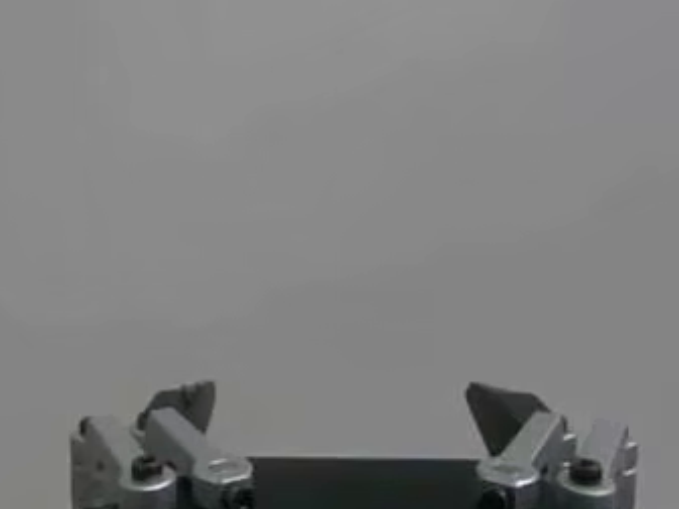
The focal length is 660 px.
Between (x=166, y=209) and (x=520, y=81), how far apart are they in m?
0.368

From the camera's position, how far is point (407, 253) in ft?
1.941

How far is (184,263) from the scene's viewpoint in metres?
0.674

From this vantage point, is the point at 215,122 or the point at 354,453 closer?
the point at 354,453

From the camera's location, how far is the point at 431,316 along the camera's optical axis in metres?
0.573

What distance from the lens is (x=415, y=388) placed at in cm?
57.0

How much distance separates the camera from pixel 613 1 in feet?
1.858

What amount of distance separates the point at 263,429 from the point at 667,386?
34.3 cm

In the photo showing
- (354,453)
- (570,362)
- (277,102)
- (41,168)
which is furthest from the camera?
(41,168)

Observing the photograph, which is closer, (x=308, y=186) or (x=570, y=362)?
(x=570, y=362)

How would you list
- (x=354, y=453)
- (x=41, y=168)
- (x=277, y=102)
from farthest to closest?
(x=41, y=168)
(x=277, y=102)
(x=354, y=453)

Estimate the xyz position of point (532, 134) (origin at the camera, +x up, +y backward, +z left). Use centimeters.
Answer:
(10.3, -57.2, -16.5)

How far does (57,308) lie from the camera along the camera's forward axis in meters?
0.733

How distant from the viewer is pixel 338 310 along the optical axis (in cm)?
60.5

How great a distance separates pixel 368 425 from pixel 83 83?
0.482 metres

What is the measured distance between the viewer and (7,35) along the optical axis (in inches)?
29.86

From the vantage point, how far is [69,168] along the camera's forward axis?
0.725 meters

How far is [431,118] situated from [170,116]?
0.276 m

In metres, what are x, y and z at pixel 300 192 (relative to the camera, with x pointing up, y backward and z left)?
(0.059, -0.635, 0.039)

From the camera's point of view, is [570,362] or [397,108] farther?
[397,108]

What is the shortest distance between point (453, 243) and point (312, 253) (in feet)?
0.435

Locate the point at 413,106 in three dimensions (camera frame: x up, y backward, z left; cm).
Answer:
(13.6, -60.6, -6.7)

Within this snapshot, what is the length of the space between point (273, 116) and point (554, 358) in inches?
13.47
